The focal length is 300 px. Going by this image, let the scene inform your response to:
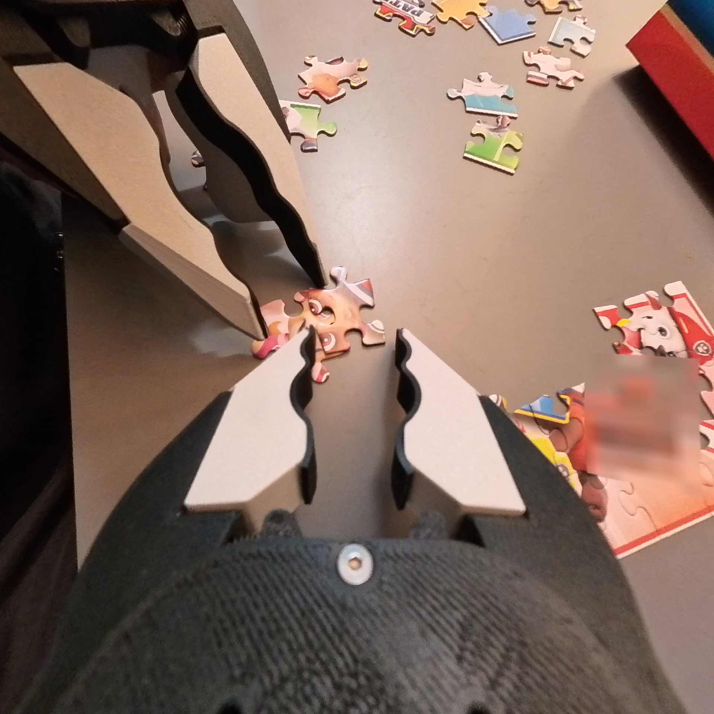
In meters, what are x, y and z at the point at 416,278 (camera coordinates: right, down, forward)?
(0.034, -0.045, 0.174)

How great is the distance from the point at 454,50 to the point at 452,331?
236mm

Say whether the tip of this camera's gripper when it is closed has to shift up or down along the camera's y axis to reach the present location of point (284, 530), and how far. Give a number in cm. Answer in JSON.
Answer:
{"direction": "down", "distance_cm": 4.8}

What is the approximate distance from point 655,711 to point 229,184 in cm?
19.9

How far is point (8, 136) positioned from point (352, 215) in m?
0.140

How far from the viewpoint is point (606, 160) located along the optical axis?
0.700ft

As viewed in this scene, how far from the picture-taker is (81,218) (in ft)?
0.542

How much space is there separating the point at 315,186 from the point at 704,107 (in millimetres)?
266

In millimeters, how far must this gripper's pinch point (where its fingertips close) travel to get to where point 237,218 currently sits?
91

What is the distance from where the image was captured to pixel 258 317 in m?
0.133

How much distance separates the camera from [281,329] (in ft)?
0.518

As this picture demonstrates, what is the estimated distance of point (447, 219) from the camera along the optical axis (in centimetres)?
18.8

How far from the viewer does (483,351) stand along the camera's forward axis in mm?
164

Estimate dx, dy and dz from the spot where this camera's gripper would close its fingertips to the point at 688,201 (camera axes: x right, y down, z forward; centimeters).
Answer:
(23.2, -9.4, 5.6)

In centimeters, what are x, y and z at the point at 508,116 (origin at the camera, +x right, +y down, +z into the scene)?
(11.0, -17.5, 21.8)

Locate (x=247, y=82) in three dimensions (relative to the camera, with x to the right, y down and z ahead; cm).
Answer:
(-4.4, -10.9, 11.9)

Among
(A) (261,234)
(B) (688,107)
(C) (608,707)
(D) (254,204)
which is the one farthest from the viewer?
(B) (688,107)

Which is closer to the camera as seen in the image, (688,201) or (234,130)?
(234,130)

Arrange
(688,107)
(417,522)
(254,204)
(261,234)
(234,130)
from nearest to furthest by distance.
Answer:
(417,522), (234,130), (254,204), (261,234), (688,107)

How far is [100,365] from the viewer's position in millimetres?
144

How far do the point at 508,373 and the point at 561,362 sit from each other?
3.2cm

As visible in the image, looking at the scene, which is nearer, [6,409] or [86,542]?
[86,542]

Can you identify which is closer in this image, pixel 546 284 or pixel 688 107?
pixel 546 284

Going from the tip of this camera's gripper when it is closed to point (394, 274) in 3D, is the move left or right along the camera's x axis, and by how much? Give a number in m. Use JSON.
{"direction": "right", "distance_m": 0.022}

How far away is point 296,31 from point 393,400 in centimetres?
28.2

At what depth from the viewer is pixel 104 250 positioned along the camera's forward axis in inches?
6.35

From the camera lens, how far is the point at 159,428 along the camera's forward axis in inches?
5.46
